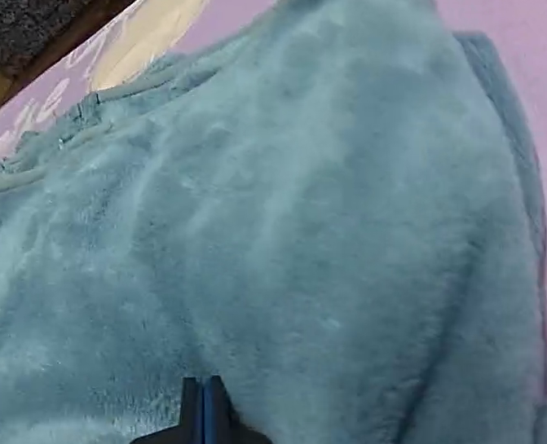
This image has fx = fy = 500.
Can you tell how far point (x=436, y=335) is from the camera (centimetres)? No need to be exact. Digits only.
9
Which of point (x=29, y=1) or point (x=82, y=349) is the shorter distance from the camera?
point (x=82, y=349)
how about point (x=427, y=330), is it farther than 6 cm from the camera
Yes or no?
yes
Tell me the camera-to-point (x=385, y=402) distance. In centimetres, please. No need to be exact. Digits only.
9
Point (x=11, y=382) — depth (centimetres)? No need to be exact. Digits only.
13
